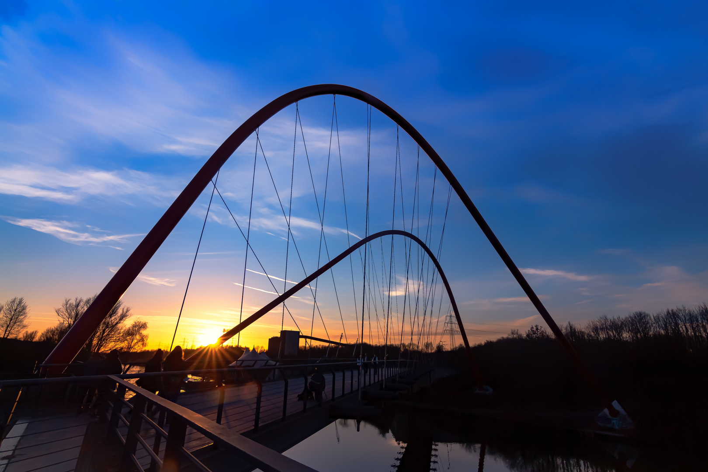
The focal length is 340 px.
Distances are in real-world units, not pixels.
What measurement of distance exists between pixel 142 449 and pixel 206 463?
81 centimetres

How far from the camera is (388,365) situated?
2372 cm

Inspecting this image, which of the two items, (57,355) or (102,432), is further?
(57,355)

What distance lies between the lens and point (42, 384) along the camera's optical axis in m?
3.39

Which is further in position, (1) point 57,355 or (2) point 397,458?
(2) point 397,458

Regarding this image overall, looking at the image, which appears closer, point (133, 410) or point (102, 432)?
point (133, 410)

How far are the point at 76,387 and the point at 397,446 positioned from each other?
2049cm

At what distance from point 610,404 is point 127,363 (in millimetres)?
26164

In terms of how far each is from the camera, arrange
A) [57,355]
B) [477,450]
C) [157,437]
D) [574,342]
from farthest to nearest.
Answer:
[574,342] → [477,450] → [57,355] → [157,437]

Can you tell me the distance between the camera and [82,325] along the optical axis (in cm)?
708

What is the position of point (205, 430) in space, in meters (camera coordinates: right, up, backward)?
(-0.66, -0.87, -1.51)

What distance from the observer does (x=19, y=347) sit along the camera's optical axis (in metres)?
26.2

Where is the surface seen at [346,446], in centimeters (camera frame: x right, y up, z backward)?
(-39, -1070, -1722)

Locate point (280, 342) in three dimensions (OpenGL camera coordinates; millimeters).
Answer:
(-4545, -6595, -20891)

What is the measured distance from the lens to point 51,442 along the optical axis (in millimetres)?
3920

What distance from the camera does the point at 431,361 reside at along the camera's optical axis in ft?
212

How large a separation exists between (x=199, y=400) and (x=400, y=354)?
23982mm

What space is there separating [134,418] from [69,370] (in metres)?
5.82

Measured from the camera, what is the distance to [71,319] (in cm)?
4781

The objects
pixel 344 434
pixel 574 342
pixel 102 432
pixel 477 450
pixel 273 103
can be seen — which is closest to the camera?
pixel 102 432

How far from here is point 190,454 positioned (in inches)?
69.9

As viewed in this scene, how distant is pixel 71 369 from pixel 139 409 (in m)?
6.37

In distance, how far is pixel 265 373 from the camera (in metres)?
14.1
